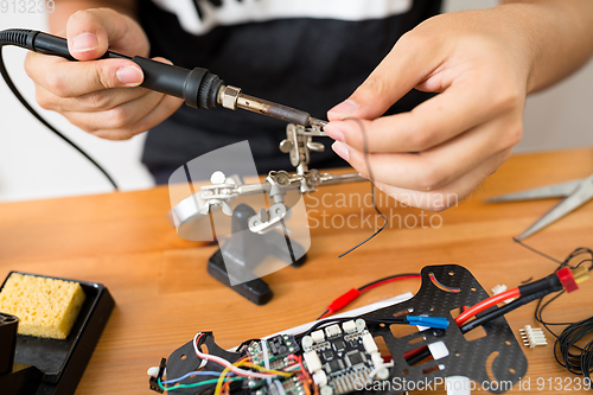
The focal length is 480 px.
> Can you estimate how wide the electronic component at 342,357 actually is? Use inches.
1.6 in
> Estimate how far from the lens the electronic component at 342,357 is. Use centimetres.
29.9 cm
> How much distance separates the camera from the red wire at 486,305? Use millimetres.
305 mm
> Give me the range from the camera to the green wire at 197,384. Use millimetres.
300 mm
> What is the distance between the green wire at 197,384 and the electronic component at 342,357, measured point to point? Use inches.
3.6 in
